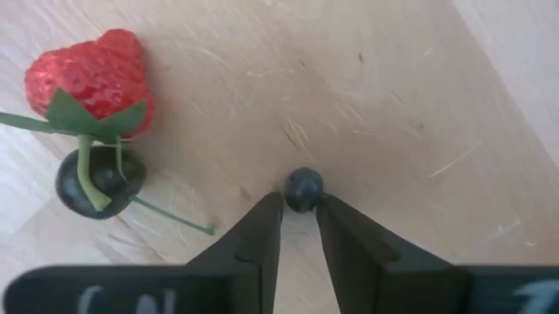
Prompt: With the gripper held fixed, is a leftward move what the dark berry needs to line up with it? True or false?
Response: False

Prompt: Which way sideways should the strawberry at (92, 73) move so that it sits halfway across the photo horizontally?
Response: Right

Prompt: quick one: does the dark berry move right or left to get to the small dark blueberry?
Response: Right

